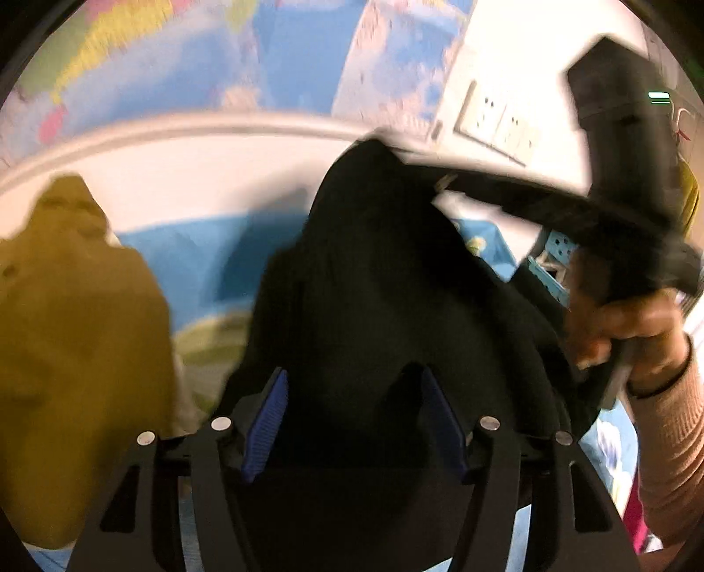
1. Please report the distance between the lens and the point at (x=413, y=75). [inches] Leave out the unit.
8.8
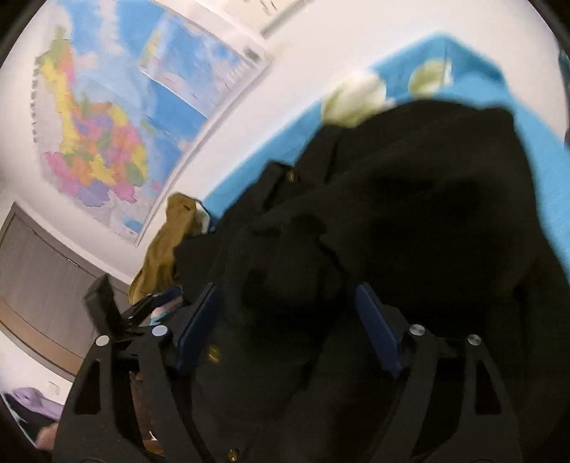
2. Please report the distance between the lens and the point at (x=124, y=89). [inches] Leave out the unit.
11.1
